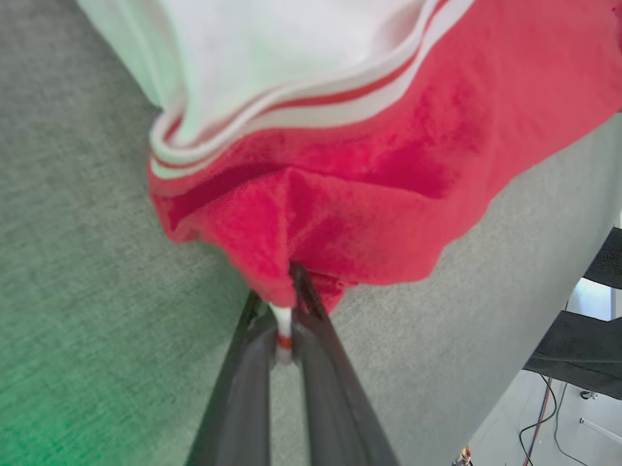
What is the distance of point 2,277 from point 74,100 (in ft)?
0.160

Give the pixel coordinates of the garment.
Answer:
[363,195]

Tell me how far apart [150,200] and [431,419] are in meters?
0.198

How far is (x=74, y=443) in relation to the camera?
0.083 m

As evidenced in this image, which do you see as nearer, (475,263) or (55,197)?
(55,197)

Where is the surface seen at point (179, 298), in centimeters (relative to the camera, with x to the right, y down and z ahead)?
(-4.0, 2.0, 9.5)

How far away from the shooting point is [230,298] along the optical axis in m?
0.104

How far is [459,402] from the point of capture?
216mm

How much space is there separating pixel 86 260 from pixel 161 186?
0.028 m

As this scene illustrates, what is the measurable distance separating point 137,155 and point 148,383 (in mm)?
68

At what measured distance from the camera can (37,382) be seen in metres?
0.077

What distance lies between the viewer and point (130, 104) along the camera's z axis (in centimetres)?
8.3

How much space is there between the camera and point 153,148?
0.083m

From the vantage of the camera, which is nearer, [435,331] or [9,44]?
[9,44]

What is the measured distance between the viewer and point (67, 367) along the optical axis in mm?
80

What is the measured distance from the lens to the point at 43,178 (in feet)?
0.242

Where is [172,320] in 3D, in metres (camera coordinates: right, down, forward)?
(-0.042, 0.027, 0.094)

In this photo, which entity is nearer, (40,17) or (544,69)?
(40,17)
